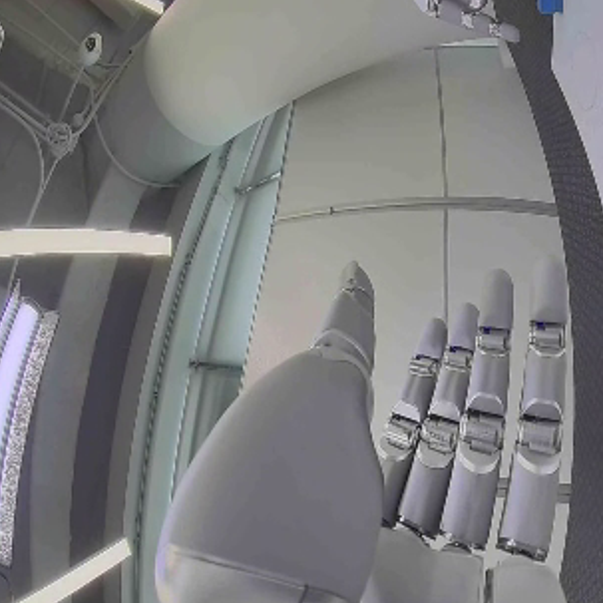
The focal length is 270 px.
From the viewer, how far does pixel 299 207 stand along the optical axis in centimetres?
132.0

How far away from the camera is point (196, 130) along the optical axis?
144.7 cm

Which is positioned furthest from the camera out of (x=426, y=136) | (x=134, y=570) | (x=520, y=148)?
(x=134, y=570)

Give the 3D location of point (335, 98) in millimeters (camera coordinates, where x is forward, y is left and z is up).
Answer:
(1390, -159, 917)

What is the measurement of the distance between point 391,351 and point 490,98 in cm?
101.8

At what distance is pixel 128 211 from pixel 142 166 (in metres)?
0.282

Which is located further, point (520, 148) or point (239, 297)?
point (239, 297)

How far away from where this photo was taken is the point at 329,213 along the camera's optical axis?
3.979 feet

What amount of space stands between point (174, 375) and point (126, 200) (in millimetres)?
1071

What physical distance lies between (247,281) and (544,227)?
173.8 cm

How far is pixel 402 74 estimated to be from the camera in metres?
1.187

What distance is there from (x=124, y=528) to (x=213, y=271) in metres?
1.682

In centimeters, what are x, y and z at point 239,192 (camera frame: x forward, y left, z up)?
(227.5, 53.2, 75.5)

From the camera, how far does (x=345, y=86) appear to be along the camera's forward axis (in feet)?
4.513

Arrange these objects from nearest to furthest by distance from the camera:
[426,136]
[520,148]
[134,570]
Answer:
[520,148], [426,136], [134,570]

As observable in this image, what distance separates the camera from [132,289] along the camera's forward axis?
183.5 cm

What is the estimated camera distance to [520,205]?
77.2 centimetres

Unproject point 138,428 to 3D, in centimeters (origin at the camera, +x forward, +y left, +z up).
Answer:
(158.1, 113.1, -63.2)

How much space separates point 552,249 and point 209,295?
7.070 feet

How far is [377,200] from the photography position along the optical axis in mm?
1093

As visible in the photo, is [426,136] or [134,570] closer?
[426,136]

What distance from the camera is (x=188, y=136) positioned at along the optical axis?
1481 millimetres

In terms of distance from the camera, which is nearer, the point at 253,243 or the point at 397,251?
the point at 397,251
